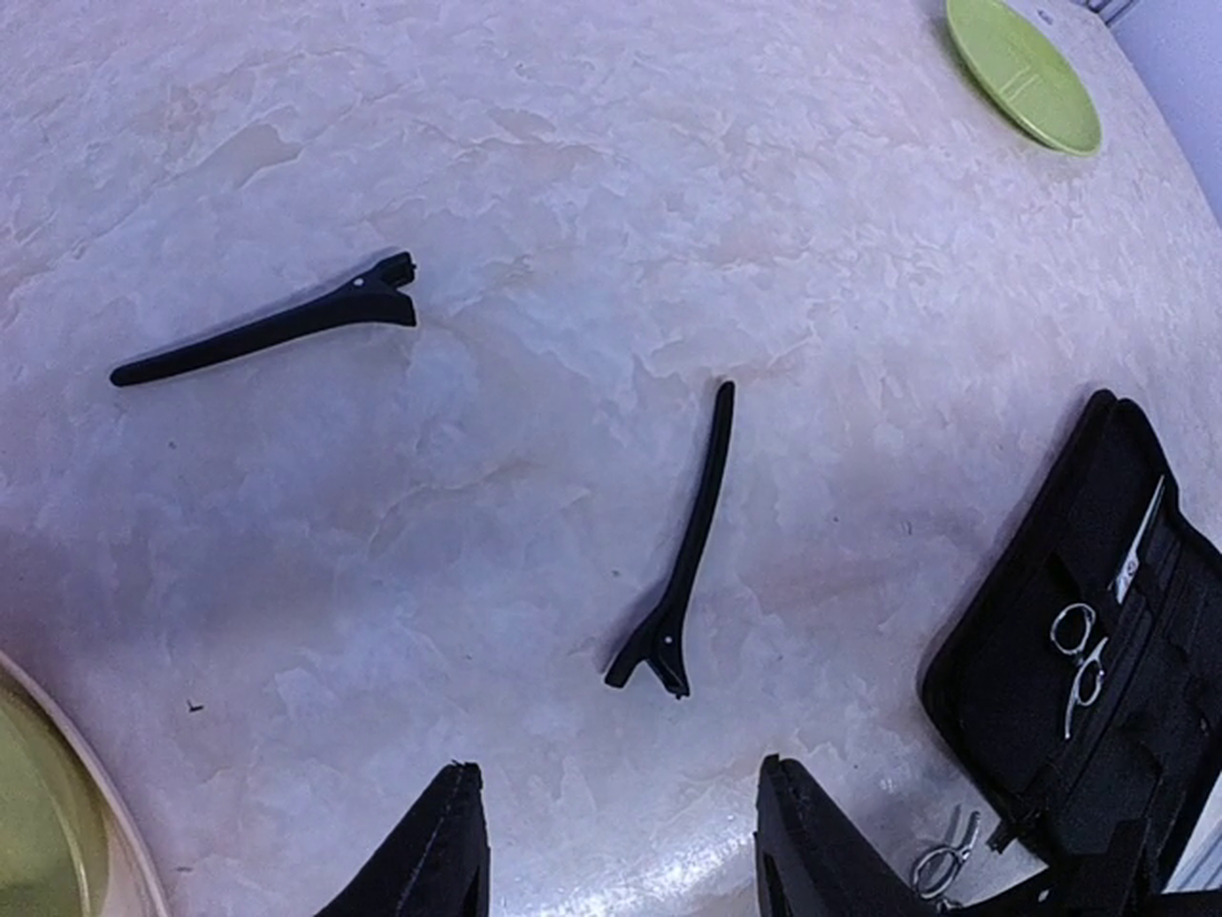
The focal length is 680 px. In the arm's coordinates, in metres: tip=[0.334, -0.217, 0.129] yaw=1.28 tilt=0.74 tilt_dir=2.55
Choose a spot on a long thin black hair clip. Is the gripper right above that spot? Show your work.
Long thin black hair clip: at (371, 297)
Where the gripper would land: (524, 706)
Offset right in the image ≈ -0.054 m
Offset up in the image ≈ 0.130 m
Image right, in the arm's axes = (cos(yaw), sin(yaw)) = (cos(1.28), sin(1.28)) = (0.287, 0.958)
Image up, in the arm's axes = (-sin(yaw), cos(yaw)) = (-0.958, 0.287)
Move = offset right * image right + offset up * image up = -0.054 * (0.287, 0.958) + 0.130 * (-0.958, 0.287) = (-0.140, -0.014) m
New position = tip + move = (0.334, -0.217) + (-0.140, -0.014) = (0.194, -0.231) m
Length of the move = sqrt((-0.140)^2 + (-0.014)^2) = 0.141 m
Lined up (within 0.02 m)? 0.141 >= 0.02, so no
